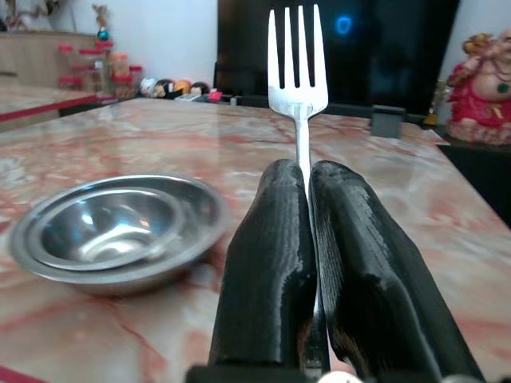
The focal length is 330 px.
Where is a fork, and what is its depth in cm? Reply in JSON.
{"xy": [302, 103], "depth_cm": 12.0}
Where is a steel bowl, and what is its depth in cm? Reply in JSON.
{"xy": [112, 227], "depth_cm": 28.5}
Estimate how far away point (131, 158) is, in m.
0.512
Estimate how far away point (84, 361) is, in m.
0.195
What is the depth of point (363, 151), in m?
0.602
